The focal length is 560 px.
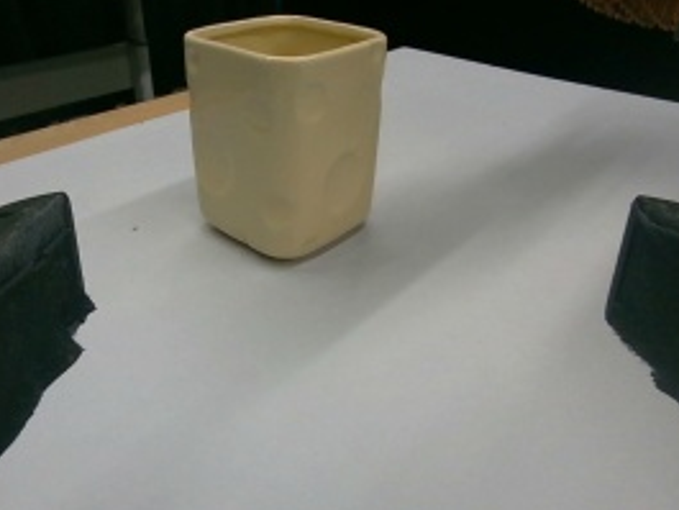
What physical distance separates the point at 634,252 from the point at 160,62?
2404mm

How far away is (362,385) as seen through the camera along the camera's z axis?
231 millimetres

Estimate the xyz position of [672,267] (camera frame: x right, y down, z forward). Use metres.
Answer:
(0.041, 0.002, 0.071)

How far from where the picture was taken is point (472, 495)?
7.61 inches

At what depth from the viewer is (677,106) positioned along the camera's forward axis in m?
0.568

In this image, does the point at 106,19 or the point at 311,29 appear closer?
the point at 311,29

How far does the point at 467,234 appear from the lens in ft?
1.110

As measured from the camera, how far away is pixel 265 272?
293 millimetres

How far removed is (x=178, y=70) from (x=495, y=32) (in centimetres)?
168.2

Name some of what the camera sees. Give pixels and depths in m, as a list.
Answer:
- cup (283, 129): 0.251 m

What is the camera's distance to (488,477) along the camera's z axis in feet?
0.654

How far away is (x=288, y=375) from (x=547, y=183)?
0.260m

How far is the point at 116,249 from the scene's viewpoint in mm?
303

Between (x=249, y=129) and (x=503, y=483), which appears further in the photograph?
(x=249, y=129)

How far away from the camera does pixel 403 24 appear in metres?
1.157

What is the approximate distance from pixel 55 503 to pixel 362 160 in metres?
0.208

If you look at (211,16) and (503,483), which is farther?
(211,16)

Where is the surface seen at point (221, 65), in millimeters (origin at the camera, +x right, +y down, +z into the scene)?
(-55, -89, 255)
